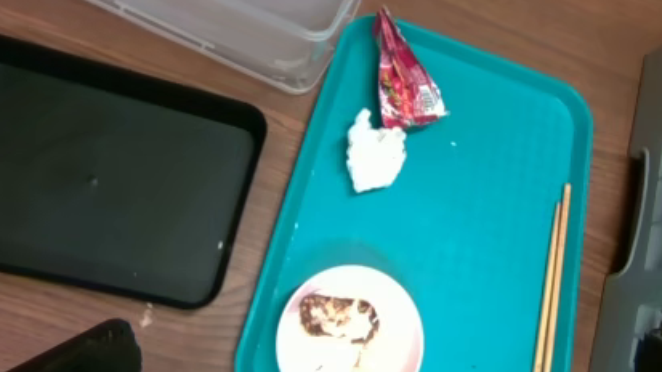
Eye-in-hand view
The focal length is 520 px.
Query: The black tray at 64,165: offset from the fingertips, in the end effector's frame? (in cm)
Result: 28.0 centimeters left; 12.5 centimeters down; 32.9 centimeters forward
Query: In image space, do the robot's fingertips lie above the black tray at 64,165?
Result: no
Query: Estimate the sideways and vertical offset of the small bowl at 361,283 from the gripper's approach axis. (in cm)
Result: 2.5 centimeters left; 22.9 centimeters down
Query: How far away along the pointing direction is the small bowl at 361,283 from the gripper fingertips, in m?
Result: roughly 0.303 meters
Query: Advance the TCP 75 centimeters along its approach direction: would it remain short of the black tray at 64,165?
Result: no
